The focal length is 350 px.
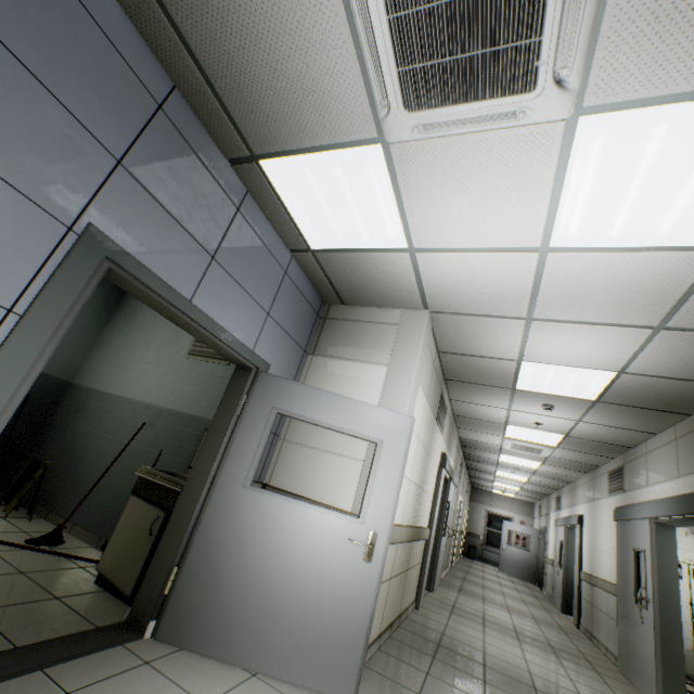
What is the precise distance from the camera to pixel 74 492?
424cm

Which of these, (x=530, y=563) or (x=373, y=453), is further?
(x=530, y=563)

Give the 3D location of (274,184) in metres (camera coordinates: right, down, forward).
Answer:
(-0.57, -1.28, 2.73)

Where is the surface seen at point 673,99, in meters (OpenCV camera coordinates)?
(1.49, -1.13, 1.58)

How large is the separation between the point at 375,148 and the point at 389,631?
4709mm

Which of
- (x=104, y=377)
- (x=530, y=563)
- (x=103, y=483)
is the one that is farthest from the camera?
(x=530, y=563)

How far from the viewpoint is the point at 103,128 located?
186 cm

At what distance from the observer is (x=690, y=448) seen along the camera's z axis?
4.23 m

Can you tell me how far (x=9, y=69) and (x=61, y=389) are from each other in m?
4.87

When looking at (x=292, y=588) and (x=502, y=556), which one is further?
(x=502, y=556)

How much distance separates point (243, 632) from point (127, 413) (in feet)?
10.5

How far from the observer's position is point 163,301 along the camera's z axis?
89.8 inches

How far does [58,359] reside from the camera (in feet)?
16.5

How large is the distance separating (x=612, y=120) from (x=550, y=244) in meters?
0.89

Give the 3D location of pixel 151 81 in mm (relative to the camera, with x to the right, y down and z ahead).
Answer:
(-1162, -1574, 2061)

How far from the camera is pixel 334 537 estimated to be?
2709 mm

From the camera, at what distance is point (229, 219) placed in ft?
8.97

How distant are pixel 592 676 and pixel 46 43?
318 inches

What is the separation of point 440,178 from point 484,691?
4456 millimetres

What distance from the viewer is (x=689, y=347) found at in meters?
3.11

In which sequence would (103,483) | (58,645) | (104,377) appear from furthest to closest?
(104,377) > (103,483) > (58,645)

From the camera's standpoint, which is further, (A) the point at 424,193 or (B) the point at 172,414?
(B) the point at 172,414

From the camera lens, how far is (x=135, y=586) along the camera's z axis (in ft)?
8.90
